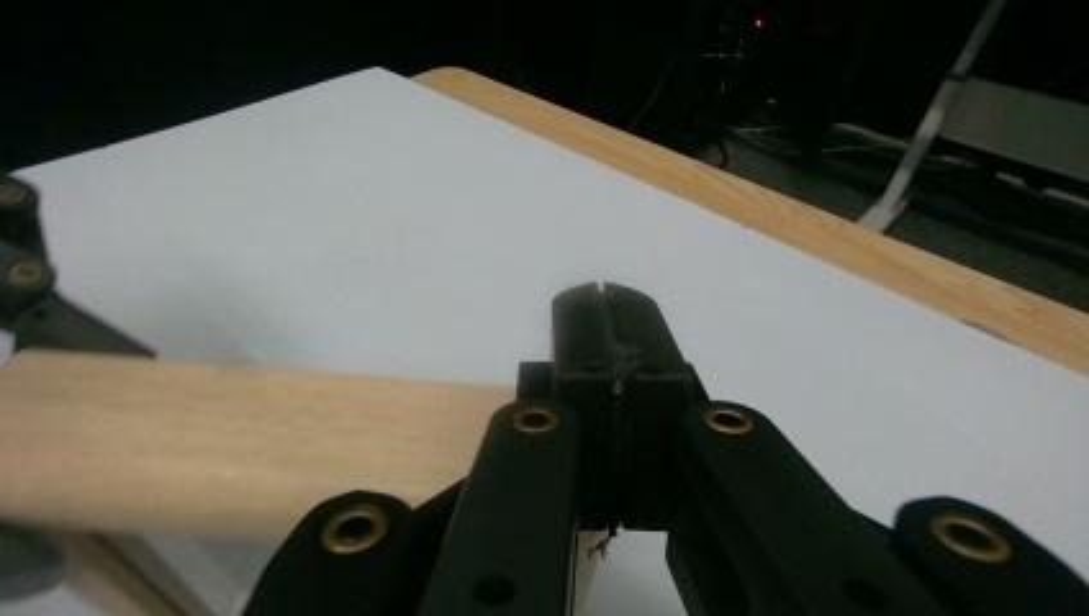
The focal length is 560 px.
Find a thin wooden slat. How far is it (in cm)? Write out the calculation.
Pixel: (152, 445)
Endpoints: (244, 538), (257, 367)
Span in pixels = sqrt((257 - 244)**2 + (538 - 367)**2) = 171 px
Real span ~ 3.3 cm
Depth = focal length * real span / span in pixels = 560 * 3.3 / 171 = 10.8 cm
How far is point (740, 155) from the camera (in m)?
1.798
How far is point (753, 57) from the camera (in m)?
1.843
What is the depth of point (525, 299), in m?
0.314
